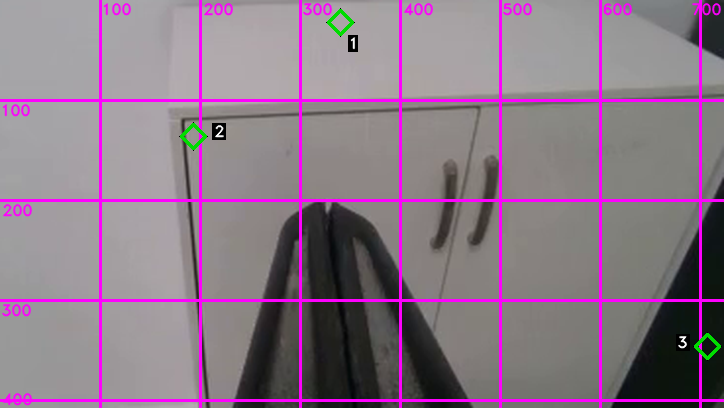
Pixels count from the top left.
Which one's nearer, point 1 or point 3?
point 1

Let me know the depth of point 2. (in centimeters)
57.1 centimetres

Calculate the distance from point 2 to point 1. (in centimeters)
29.4 centimetres

